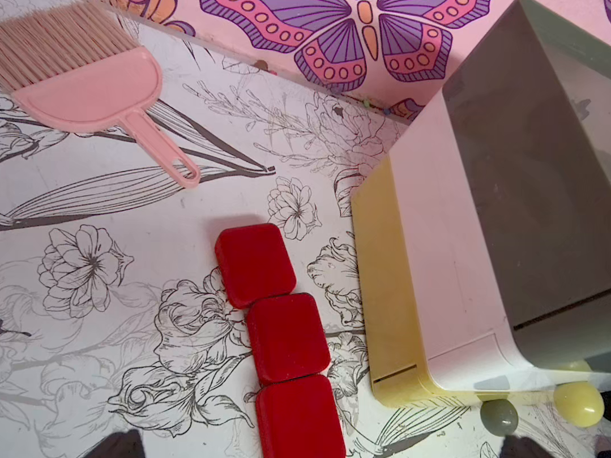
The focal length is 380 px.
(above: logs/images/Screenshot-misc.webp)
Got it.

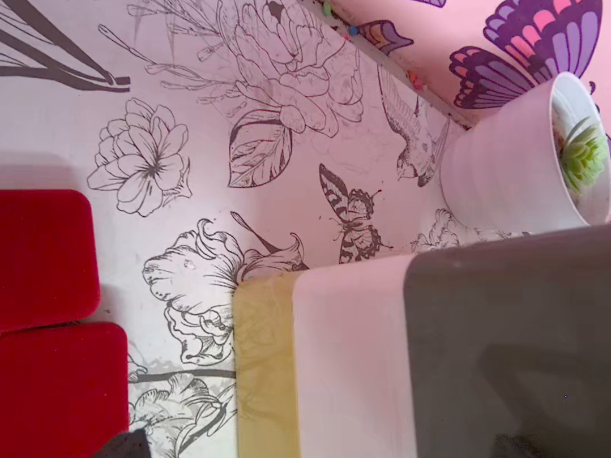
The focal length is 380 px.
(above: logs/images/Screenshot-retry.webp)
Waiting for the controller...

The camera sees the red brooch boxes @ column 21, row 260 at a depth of 17 centimetres.
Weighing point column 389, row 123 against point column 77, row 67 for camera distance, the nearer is point column 77, row 67.
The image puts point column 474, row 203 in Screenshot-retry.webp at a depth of 34 centimetres.
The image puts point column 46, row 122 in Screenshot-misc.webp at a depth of 31 centimetres.
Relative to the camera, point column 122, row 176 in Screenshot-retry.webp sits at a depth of 22 centimetres.
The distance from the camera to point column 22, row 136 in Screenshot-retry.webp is 20 centimetres.
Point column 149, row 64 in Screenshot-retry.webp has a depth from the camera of 24 centimetres.
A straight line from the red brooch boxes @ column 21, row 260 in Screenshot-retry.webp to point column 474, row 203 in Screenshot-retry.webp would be 33 centimetres long.
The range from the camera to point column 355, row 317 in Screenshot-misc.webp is 34 centimetres.
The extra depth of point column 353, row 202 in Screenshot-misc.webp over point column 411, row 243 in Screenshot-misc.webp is 10 centimetres.
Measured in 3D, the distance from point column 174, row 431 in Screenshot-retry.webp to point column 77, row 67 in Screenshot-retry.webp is 19 centimetres.
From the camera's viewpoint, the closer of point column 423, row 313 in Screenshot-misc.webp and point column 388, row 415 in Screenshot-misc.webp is point column 423, row 313 in Screenshot-misc.webp.
